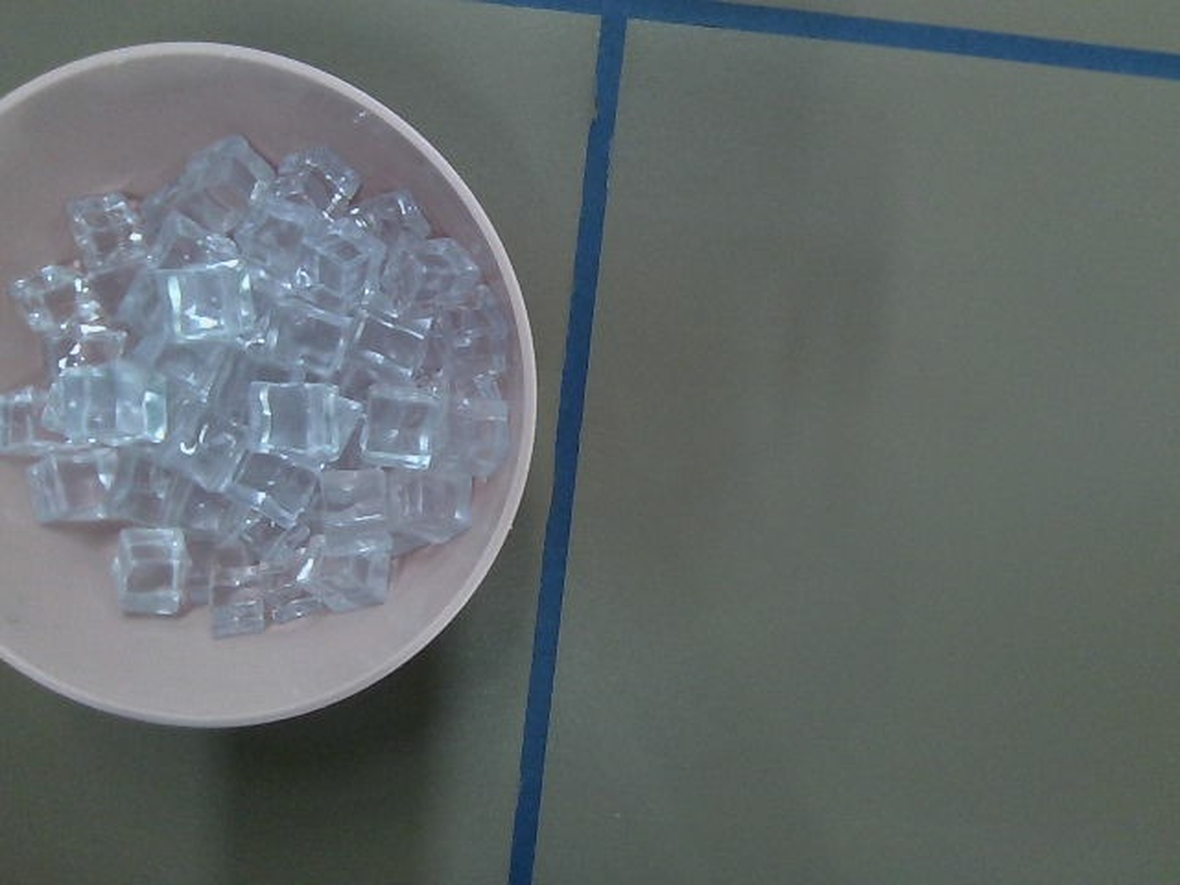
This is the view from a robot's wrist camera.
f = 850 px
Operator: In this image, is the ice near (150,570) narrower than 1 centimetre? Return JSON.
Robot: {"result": false}
